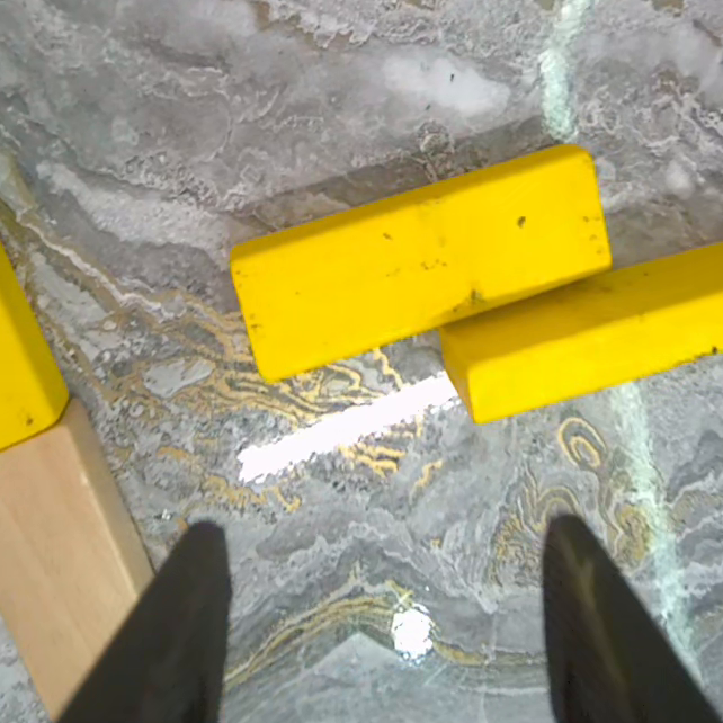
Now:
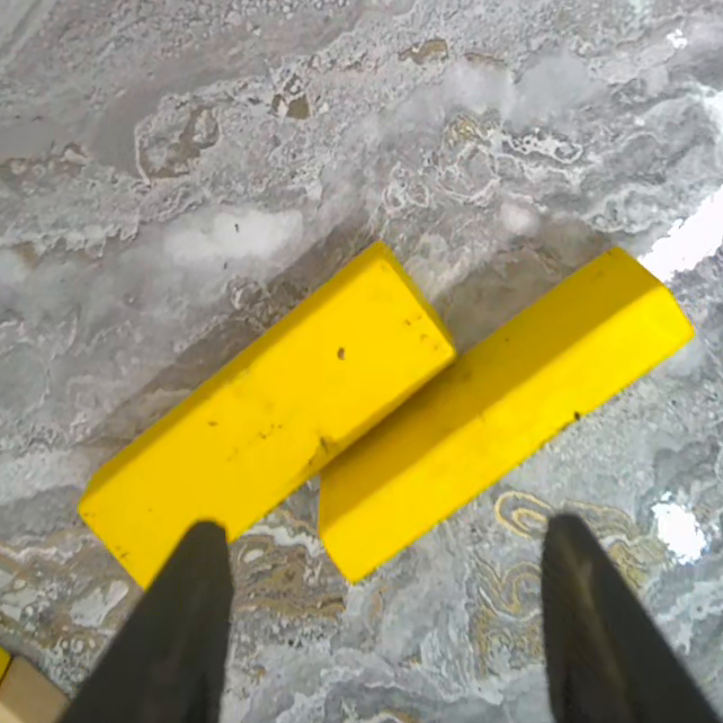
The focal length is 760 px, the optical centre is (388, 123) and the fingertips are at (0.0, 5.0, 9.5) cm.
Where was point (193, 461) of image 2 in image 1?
[356, 263]
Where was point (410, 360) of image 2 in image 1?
[573, 254]
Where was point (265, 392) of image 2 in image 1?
[443, 227]
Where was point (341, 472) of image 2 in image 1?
[469, 331]
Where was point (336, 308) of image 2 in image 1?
[530, 180]
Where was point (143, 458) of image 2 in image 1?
[303, 244]
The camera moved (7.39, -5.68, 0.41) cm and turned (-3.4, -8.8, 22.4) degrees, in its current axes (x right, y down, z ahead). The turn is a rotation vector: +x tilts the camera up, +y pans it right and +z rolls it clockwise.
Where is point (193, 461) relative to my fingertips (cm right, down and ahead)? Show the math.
In image 1: (356, 263)
Lens distortion: small
Without the rotation = (356, 263) rotated by (3.4, 8.8, -22.4) degrees = (517, 198)
Parallax in x = 517 - 193 = 324 px
Pixels from centre = 517 - 388 = 129 px
Depth = (focal length * move right - pixels from centre * move ahead) / parallax = (760 * 7.39 - 129 * 0.41) / 324 = (5616.4 - 52.89) / 324 = 5563.51 / 324 = 17.2 cm
Right of the camera ~ -4.4 cm
Down from the camera ~ 7.2 cm
From the fingertips = (right, down, depth) - fingertips = (-4.4, 7.2, 17.2) - (0.0, 5.0, 9.5) = (-4.4, 2.2, 7.7) cm
If I closed now, would that point be between the fingertips? no
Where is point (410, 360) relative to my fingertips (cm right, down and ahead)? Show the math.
In image 1: (573, 254)
Lens distortion: small
Without the rotation = (573, 254) rotated by (3.4, 8.8, -22.4) degrees = (728, 108)
Parallax in x = 728 - 410 = 318 px
Pixels from centre = 728 - 388 = 340 px
Depth = (focal length * move right - pixels from centre * move ahead) / parallax = (760 * 7.39 - 340 * 0.41) / 318 = (5616.4 - 139.4) / 318 = 5477 / 318 = 17.2 cm
Right of the camera ~ 0.5 cm
Down from the camera ~ 5.0 cm
From the fingertips = (right, down, depth) - fingertips = (0.5, 5.0, 17.2) - (0.0, 5.0, 9.5) = (0.5, 0.0, 7.7) cm
If I closed now, would that point be between the fingertips? no
